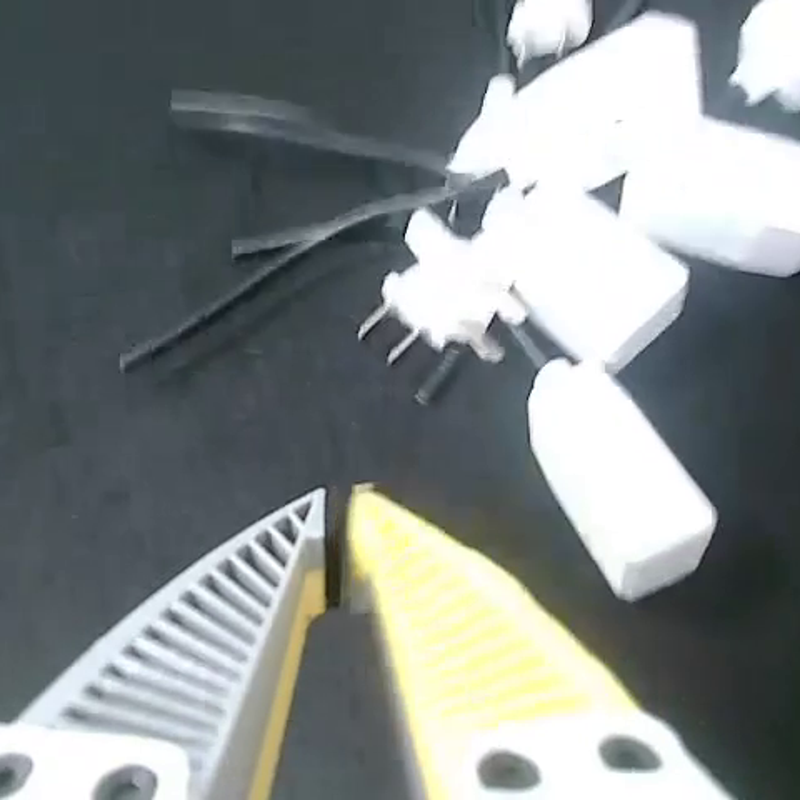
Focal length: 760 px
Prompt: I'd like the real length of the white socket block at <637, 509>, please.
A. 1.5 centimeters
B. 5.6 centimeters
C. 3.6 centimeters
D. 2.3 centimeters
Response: B.

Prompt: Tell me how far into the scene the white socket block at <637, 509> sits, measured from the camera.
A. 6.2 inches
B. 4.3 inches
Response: A.

